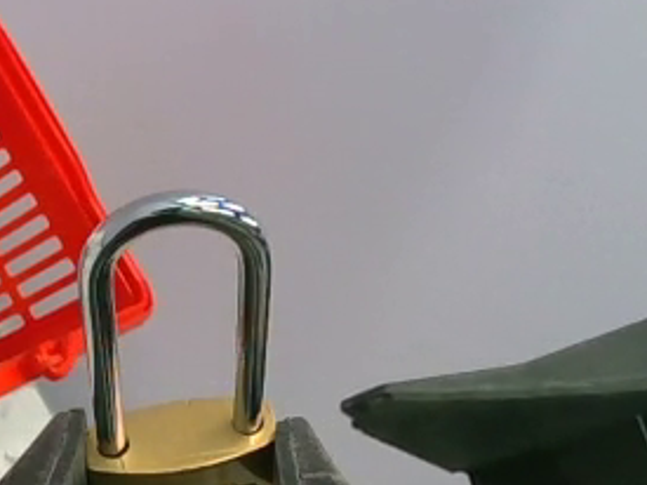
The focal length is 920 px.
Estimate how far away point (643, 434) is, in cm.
23.5
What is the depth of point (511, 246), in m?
0.74
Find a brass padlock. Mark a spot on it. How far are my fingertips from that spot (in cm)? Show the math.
Where the fingertips would meet: at (185, 433), depth ~ 14.9 cm
Brass padlock: at (184, 469), depth ~ 13.7 cm
Ahead = object depth - fingertip depth = 13.7 - 14.9 = -1.2 cm
Right of the fingertips ~ 0.0 cm
Down from the fingertips ~ 0.4 cm
Straight-line distance = sqrt(ahead**2 + right**2 + down**2) = sqrt((-1.2)**2 + 0.0**2 + 0.4**2) = 1.3 cm
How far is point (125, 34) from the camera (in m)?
0.82
